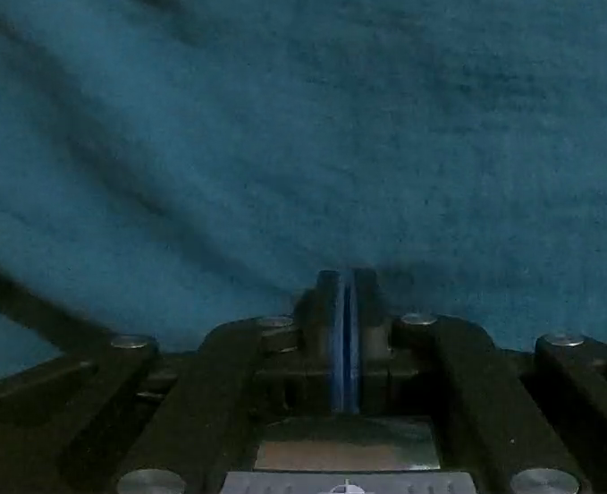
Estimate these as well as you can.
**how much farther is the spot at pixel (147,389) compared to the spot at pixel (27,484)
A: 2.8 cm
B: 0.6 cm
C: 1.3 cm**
A

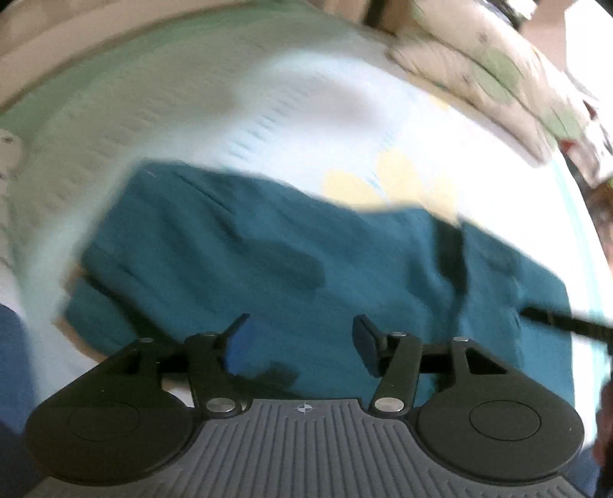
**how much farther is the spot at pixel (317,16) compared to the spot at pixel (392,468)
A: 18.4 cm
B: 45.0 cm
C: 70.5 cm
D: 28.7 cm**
C

